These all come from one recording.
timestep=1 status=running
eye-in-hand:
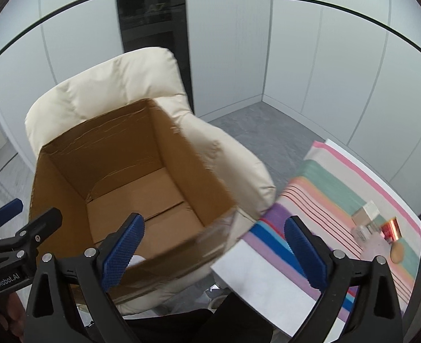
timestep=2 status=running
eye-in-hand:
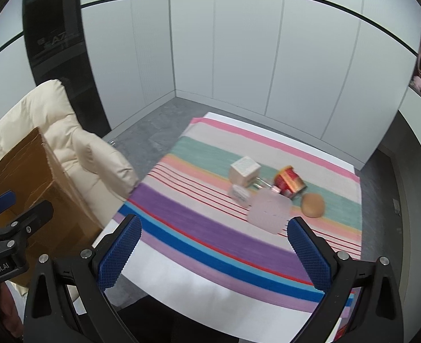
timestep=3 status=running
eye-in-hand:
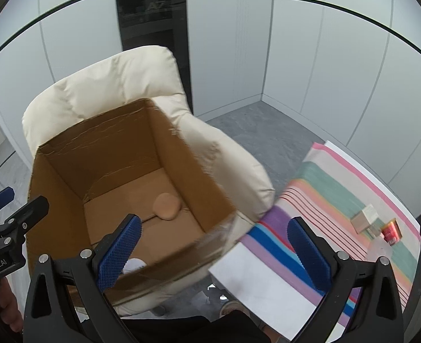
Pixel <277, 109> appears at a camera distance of 143.9 centimetres.
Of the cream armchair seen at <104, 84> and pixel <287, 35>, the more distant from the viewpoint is pixel <287, 35>.
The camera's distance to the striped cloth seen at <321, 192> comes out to 37.4 centimetres.
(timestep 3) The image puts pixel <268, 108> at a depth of 145.8 centimetres.
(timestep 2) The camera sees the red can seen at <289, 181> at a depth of 34.8 centimetres.
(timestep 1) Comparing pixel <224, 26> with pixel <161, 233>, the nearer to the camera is pixel <161, 233>.
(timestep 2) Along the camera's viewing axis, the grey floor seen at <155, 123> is 132.8 centimetres out.
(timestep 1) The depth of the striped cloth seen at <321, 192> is 37.2 centimetres.
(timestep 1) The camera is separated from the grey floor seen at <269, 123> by 131.6 centimetres.
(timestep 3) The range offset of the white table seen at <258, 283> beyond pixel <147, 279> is 8.8 centimetres.
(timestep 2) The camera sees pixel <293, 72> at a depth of 90.1 centimetres.
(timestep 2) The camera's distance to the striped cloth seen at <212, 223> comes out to 34.2 centimetres.
